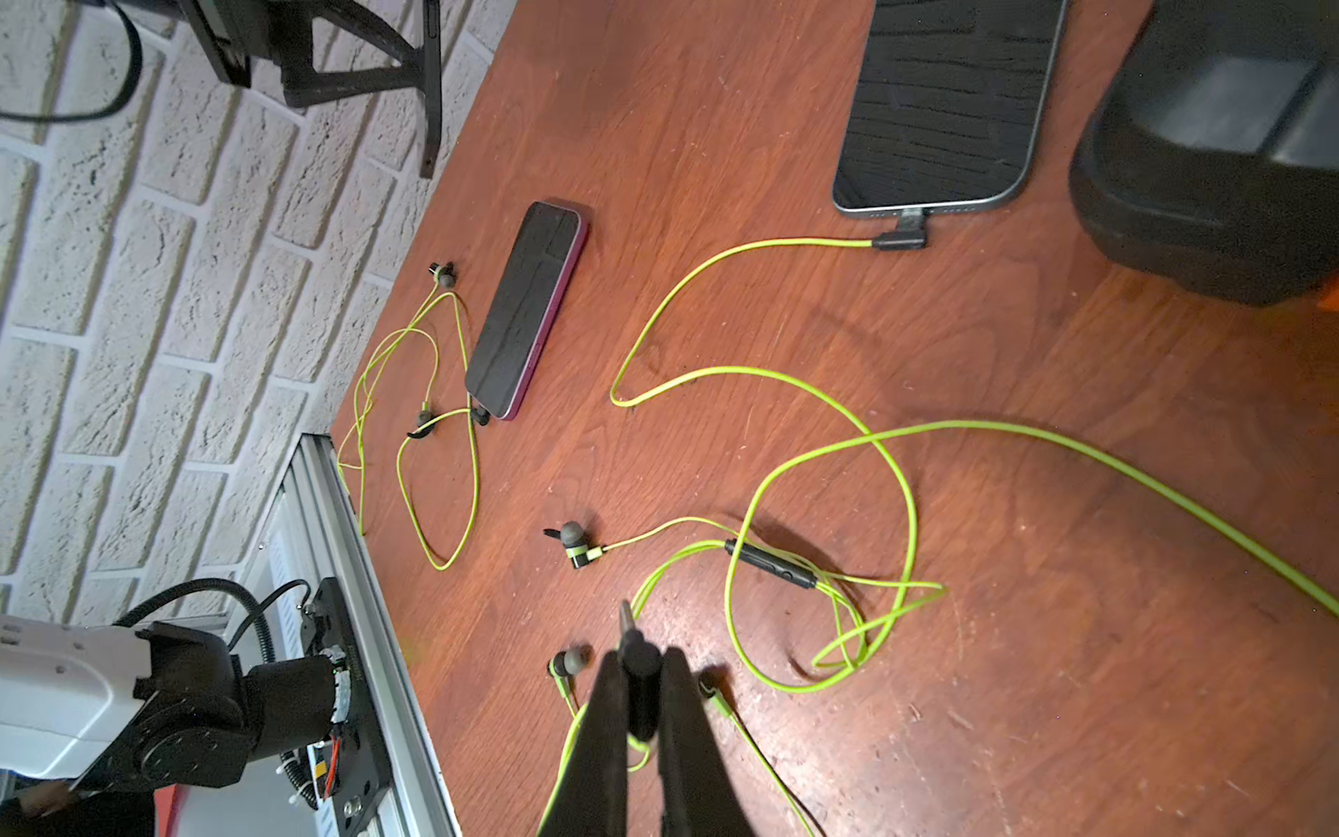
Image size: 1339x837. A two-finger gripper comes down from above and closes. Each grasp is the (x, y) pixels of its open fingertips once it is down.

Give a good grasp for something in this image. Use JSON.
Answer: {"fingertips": [[562, 566], [603, 522]]}

